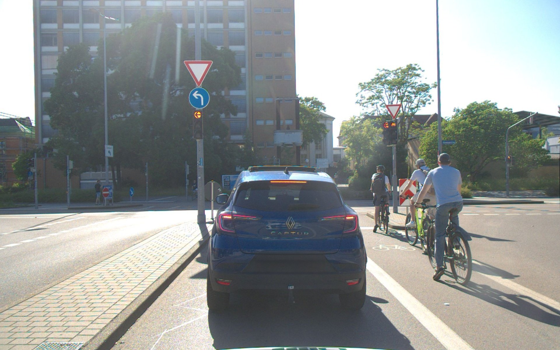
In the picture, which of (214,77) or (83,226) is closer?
(83,226)

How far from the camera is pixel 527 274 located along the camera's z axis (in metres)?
7.37

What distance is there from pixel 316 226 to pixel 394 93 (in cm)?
6965

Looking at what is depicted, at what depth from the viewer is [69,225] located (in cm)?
1639

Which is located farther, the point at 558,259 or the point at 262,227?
the point at 558,259

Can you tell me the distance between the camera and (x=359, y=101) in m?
68.8

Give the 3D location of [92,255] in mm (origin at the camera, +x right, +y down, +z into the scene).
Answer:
(-3727, 1530, 9112)

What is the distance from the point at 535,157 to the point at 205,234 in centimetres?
4618

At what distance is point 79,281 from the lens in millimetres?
6192

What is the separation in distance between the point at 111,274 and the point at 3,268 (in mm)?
2803

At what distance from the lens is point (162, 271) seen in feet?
22.6

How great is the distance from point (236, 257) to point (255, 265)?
0.20 m

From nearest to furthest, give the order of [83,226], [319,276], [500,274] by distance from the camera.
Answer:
[319,276] < [500,274] < [83,226]

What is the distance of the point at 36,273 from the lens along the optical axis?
753cm

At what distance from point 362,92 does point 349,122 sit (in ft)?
33.2

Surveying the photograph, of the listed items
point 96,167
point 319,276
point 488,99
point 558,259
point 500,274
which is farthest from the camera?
point 96,167

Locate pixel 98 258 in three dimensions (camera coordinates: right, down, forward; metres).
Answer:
(-3.43, 1.51, 8.68)

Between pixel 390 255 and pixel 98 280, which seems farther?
pixel 390 255

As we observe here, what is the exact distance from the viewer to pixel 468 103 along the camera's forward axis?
1802 inches

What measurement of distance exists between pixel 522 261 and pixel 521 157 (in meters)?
41.1

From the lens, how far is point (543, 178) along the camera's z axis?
4557 centimetres

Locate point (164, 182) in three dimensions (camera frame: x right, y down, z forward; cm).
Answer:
(-1598, 127, 6289)

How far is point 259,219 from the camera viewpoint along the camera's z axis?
16.0 ft
